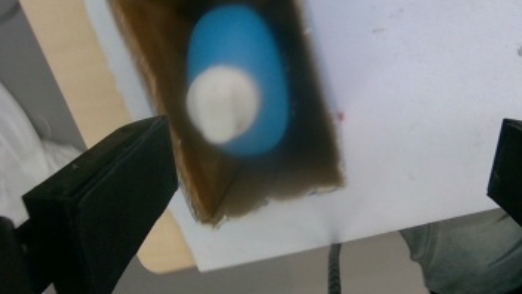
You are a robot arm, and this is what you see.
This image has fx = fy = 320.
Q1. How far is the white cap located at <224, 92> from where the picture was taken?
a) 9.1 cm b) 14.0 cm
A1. b) 14.0 cm

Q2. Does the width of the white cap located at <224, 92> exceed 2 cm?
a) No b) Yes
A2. b) Yes

